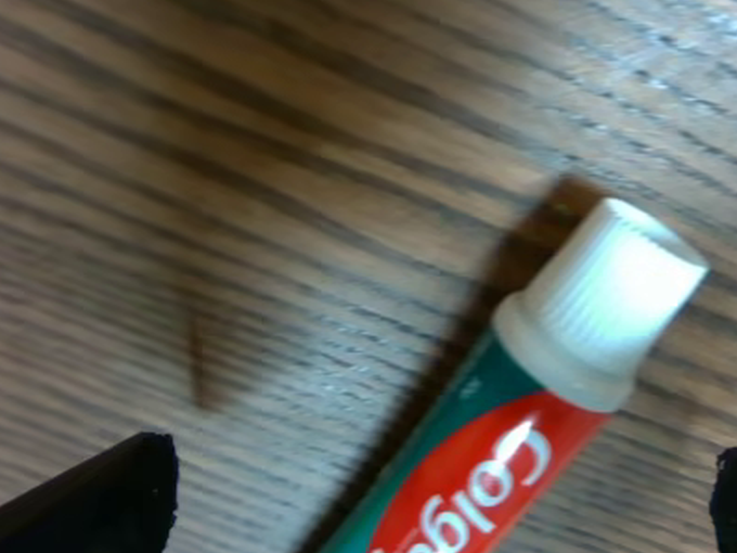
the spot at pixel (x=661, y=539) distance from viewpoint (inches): 4
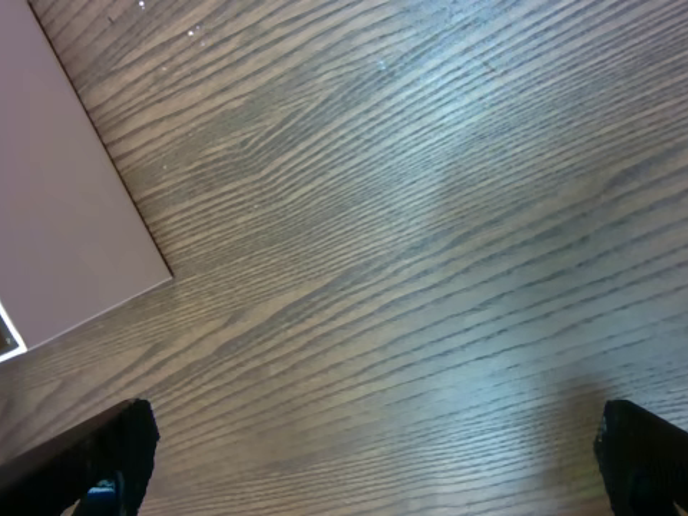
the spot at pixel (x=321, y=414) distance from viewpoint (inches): 12
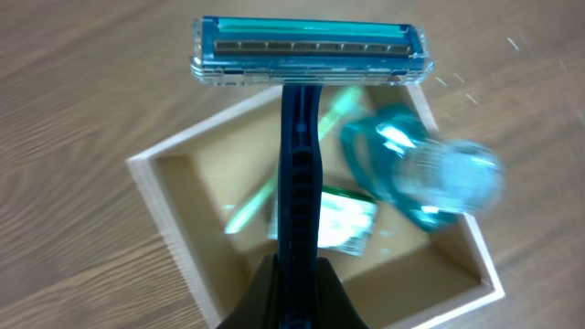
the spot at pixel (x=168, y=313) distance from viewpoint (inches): 12
